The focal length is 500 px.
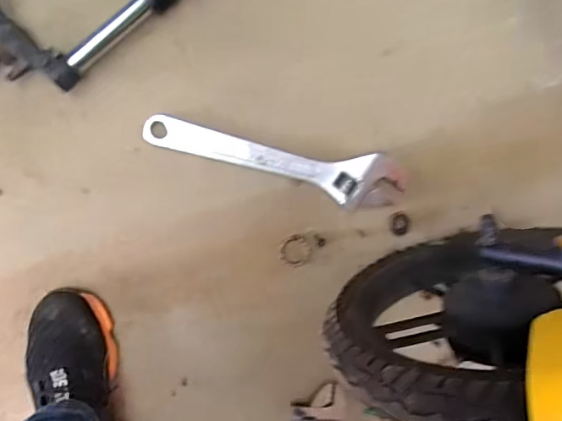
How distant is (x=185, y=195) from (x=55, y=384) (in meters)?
0.277

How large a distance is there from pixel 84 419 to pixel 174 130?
36.5 cm

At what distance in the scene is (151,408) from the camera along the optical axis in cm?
68.6

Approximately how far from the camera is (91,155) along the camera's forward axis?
65.3 centimetres

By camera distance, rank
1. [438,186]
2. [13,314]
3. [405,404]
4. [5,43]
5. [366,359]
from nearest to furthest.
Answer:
1. [405,404]
2. [366,359]
3. [5,43]
4. [13,314]
5. [438,186]

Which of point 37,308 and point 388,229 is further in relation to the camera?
point 388,229

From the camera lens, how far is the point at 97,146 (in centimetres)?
65.3

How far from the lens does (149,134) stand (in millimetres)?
657

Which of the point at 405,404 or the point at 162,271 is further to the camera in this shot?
the point at 162,271

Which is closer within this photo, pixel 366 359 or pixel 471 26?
pixel 366 359

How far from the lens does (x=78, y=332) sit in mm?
602

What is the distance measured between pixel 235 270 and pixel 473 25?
1.572ft

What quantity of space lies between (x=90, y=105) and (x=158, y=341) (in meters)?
0.327

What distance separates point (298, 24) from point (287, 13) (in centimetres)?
2.2

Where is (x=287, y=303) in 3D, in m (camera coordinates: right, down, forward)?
(0.009, 0.131, 0.708)

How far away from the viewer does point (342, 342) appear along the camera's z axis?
510 millimetres

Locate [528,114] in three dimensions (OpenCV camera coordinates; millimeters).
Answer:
(339, -131, 686)

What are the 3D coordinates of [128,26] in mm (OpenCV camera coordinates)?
(-191, -230, 626)

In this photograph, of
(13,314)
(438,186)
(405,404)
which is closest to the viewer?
(405,404)

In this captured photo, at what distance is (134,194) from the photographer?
668mm

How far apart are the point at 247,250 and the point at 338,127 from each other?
0.224 metres

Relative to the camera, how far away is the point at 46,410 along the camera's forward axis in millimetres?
574

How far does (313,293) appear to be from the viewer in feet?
2.333
